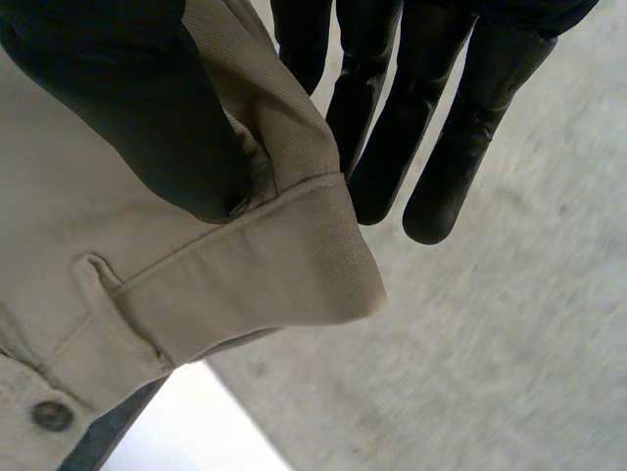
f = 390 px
Camera-to-pixel <288, 340> range?
[a] 3.75 m [b] 0.67 m [c] 1.19 m [d] 2.11 m
[b]
is pixel <252, 454> more distant from the lens than pixel <170, 441>
[a] No [b] Yes
[b]
Roughly how far is pixel <170, 441> from pixel <433, 395> in the actual scene?
[a] 2.22 m [b] 1.24 m [c] 0.69 m [d] 0.38 m
[d]
Give the 3D distance separating pixel <288, 340> and pixel <252, 454>.
[a] 0.18 m [b] 0.09 m
[a]
At what distance from the camera does pixel <508, 413> appear?
[a] 1.90 m [b] 0.30 m [c] 0.56 m [d] 1.03 m
[c]
